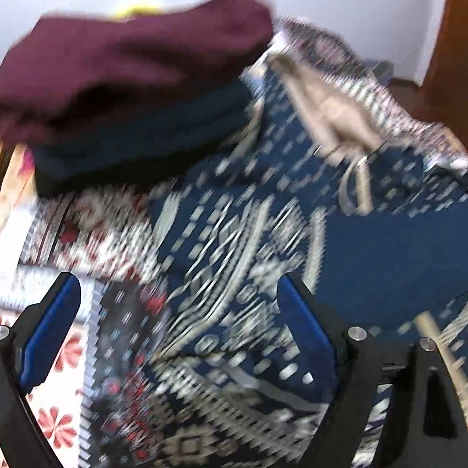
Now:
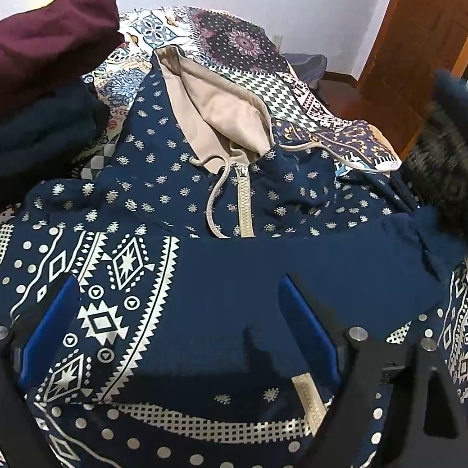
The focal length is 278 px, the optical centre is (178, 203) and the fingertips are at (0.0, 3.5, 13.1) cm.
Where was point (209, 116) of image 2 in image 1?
[325, 115]
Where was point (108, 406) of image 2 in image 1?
[283, 349]
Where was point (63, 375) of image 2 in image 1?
[244, 324]
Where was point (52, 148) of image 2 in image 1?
[216, 131]
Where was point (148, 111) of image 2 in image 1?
[278, 107]
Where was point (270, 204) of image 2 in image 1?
[380, 189]
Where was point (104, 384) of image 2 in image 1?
[282, 329]
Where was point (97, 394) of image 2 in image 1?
[277, 338]
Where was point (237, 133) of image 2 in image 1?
[352, 130]
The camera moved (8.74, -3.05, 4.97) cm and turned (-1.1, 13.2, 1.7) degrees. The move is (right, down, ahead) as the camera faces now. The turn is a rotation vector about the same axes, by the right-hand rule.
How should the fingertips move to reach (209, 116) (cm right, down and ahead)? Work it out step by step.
Same point in image 1: (325, 115)
Lens distortion: too large to triangulate
Depth by eye ≈ 34.3 cm
Right of the camera ≈ 3.9 cm
Down from the camera ≈ -11.1 cm
From the fingertips = (right, down, depth) − fingertips = (3.9, -11.1, 34.3) − (0.0, 3.5, 13.1) = (3.9, -14.6, 21.2) cm
Would closing now pinch that exact spot? no
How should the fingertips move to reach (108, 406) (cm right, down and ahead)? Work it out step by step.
Same point in image 1: (283, 349)
Lens distortion: too large to triangulate
Depth by eye ≈ 14.2 cm
Right of the camera ≈ -4.6 cm
Down from the camera ≈ 13.4 cm
From the fingertips = (right, down, depth) − fingertips = (-4.6, 13.4, 14.2) − (0.0, 3.5, 13.1) = (-4.6, 9.9, 1.1) cm
Would closing now pinch that exact spot? no
